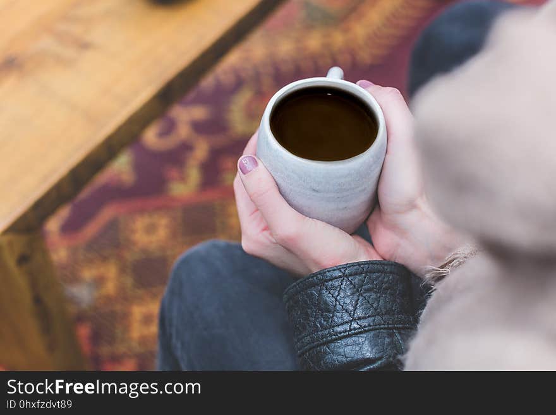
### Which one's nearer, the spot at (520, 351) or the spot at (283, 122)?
The spot at (520, 351)

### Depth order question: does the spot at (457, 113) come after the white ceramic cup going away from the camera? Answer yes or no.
No

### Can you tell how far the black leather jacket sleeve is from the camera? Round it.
0.59 metres

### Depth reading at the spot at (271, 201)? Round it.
0.59 metres

